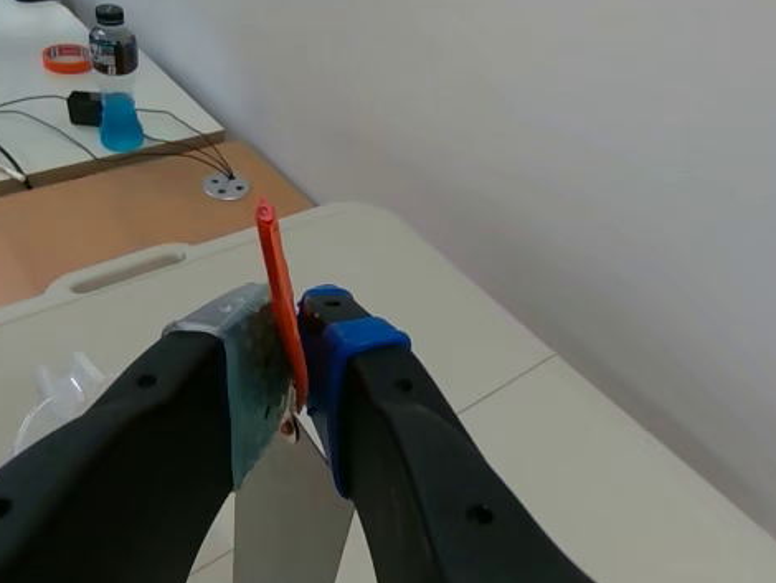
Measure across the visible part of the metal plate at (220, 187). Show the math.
Actual size ≈ 7.3 cm
Edges: (203, 188), (250, 188)
Apparent size = 250 - 203 = 47 px
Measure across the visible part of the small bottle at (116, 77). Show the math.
Actual size ≈ 22.5 cm
Edges: (109, 6), (125, 150)
Apparent size = √((125 - 109)² + (150 - 6)²) = 145 px
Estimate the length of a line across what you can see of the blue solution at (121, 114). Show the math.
Actual size ≈ 9.2 cm
Edges: (121, 93), (121, 151)
Apparent size = 151 - 93 = 58 px
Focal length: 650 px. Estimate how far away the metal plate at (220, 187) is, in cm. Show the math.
Depth = focal length · actual size / apparent size = 650 · 7.3 / 47 = 101.0 cm
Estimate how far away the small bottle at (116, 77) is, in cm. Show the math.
Depth = focal length · actual size / apparent size = 650 · 22.5 / 145 = 100.9 cm
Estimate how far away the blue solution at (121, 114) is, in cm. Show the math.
Depth = focal length · actual size / apparent size = 650 · 9.2 / 58 = 103.1 cm
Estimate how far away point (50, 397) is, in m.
0.368
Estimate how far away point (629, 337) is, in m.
0.677
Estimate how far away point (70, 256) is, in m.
0.878
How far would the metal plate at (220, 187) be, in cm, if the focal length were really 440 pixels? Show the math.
Depth = focal length · actual size / apparent size = 440 · 7.3 / 47 = 68.3 cm
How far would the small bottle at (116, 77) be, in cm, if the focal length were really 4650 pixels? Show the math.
Depth = focal length · actual size / apparent size = 4650 · 22.5 / 145 = 721.6 cm
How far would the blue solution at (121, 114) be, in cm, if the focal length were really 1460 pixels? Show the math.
Depth = focal length · actual size / apparent size = 1460 · 9.2 / 58 = 231.6 cm
